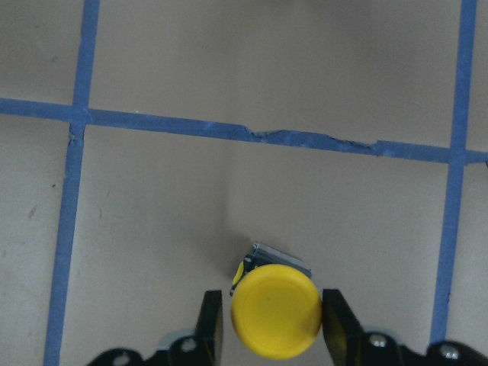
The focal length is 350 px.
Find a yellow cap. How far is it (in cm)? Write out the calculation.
Location: (277, 304)
Edges: (231, 311), (321, 311)
Span in the image = 321 - 231 = 90 px
Physical span: about 3.7 cm
Depth = focal length * physical span / span in the image = 350 * 3.7 / 90 = 14.4 cm
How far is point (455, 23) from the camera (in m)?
0.220
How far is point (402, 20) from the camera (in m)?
0.220
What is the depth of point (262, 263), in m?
0.212
